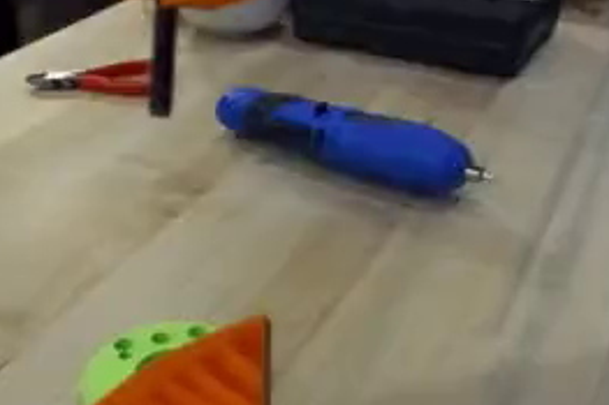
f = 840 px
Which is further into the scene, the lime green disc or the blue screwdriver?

The blue screwdriver is deeper.

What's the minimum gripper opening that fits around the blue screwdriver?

Something like 0.044m.

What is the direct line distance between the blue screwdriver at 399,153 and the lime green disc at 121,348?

Just about 0.256m.

